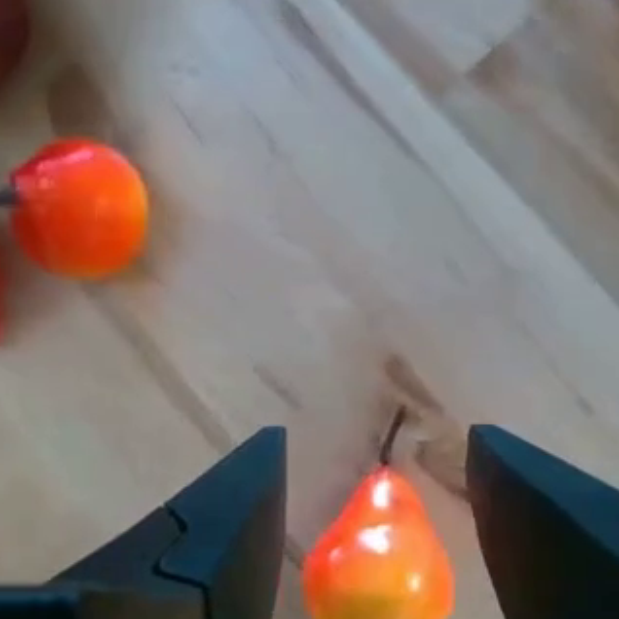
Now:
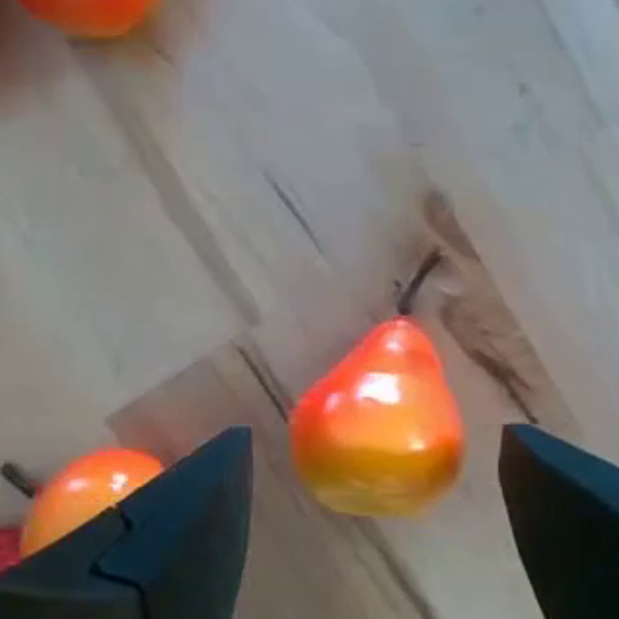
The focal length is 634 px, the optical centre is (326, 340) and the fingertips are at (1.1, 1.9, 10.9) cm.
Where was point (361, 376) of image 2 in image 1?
[358, 529]
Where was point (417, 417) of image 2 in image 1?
[409, 562]
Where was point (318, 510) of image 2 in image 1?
out of view
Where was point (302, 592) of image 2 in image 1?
out of view
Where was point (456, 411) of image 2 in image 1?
[440, 550]
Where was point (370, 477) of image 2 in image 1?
[377, 618]
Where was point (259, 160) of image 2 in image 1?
[243, 348]
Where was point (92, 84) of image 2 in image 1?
[98, 309]
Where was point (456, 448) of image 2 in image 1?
[444, 581]
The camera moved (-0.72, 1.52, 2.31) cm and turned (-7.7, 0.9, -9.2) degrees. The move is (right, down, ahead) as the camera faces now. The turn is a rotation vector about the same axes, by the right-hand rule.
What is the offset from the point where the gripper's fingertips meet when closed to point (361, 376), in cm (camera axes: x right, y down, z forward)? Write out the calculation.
Match in image 1: (358, 529)
Lens distortion: small
Without the rotation = (358, 529) rotated by (7.7, -0.9, 9.2) degrees = (324, 441)
Parallax in y = 441 - 376 = 65 px
Pixels from centre = 441 - 340 = 101 px
Depth = (focal length * move down - pixels from centre * move ahead) / parallax = (634 * 1.52 - 101 * 2.31) / 65 = (963.68 - 233.31) / 65 = 730.37 / 65 = 11.2 cm
Right of the camera = (x - centre x) * depth / focal length = (361 - 326) * 11.2 / 634 = 0.6 cm
Down from the camera = (y - centre y) * depth / focal length = (376 - 340) * 11.2 / 634 = 0.6 cm
Offset = (right, down, depth) - fingertips = (0.6, 0.6, 11.2) - (1.1, 1.9, 10.9) = (-0.5, -1.3, 0.3) cm
Between the fingers? maybe
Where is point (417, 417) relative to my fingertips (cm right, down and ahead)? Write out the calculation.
Match in image 1: (409, 562)
Lens distortion: small
Without the rotation = (409, 562) rotated by (7.7, -0.9, 9.2) degrees = (368, 479)
Parallax in y = 479 - 417 = 62 px
Pixels from centre = 479 - 340 = 139 px
Depth = (focal length * move down - pixels from centre * move ahead) / parallax = (634 * 1.52 - 139 * 2.31) / 62 = (963.68 - 321.09) / 62 = 642.59 / 62 = 10.4 cm
Right of the camera = (x - centre x) * depth / focal length = (417 - 326) * 10.4 / 634 = 1.5 cm
Down from the camera = (y - centre y) * depth / focal length = (417 - 340) * 10.4 / 634 = 1.3 cm
Offset = (right, down, depth) - fingertips = (1.5, 1.3, 10.4) - (1.1, 1.9, 10.9) = (0.4, -0.6, -0.5) cm
Between the fingers? yes
